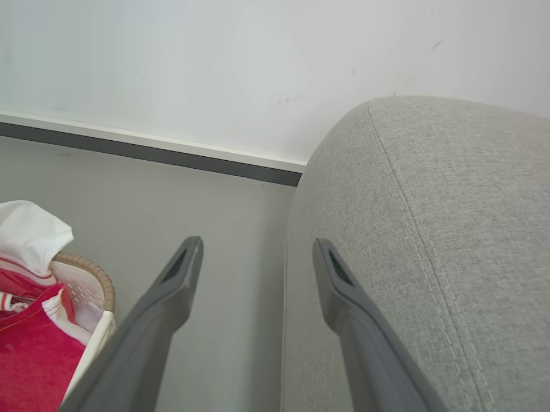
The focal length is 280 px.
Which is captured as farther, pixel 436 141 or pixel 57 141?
pixel 57 141

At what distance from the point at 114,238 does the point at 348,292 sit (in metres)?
0.503

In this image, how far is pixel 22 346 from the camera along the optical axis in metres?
0.264

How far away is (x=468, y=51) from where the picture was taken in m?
0.486

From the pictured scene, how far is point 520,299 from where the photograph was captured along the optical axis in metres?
0.130

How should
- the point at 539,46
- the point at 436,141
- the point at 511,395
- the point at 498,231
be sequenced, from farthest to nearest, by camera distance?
1. the point at 539,46
2. the point at 436,141
3. the point at 498,231
4. the point at 511,395

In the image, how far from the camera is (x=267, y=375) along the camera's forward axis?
1.242 feet

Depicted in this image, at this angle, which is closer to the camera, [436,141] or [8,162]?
[436,141]

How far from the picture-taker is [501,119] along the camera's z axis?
25.8 centimetres

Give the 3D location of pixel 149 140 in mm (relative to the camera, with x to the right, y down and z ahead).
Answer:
(-276, -144, 613)

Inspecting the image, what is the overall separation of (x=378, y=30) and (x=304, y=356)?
1.642ft

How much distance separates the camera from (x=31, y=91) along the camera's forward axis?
0.553m

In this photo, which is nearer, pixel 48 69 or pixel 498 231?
pixel 498 231

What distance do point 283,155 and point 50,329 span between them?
511 millimetres

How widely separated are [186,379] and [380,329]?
0.377 m

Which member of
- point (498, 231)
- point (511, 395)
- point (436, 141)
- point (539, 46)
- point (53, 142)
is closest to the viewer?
point (511, 395)

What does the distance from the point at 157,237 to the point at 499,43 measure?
2.192 ft

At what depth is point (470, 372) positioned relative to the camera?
4.58 inches

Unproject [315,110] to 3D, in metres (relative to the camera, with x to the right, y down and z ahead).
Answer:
(0.077, -0.187, 0.570)

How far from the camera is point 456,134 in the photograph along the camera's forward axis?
233 mm

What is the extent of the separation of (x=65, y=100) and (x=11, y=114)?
0.468ft

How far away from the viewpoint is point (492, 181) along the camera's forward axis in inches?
7.44

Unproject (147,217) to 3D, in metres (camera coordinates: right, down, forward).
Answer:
(-0.248, 0.023, 0.530)
